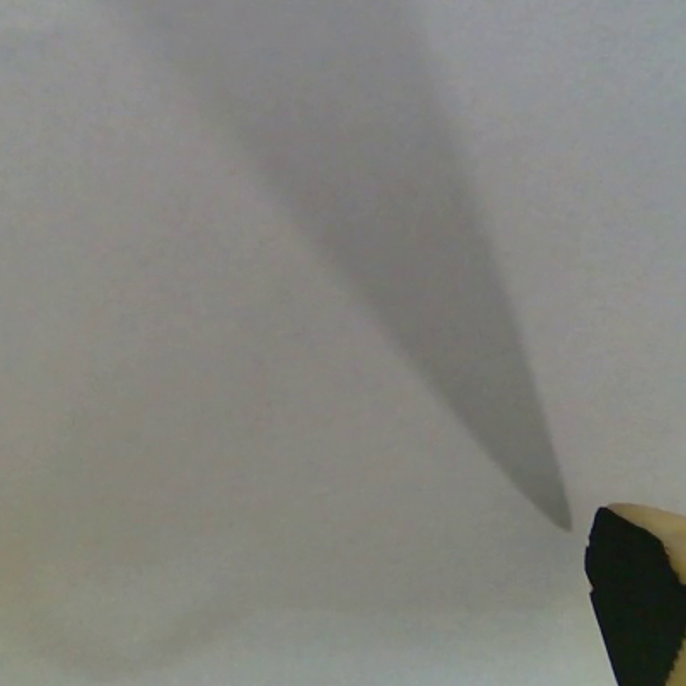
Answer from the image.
Query: aim check on the paper near x=223, y=224, tolerance 2 cm
True or false?
Result: False
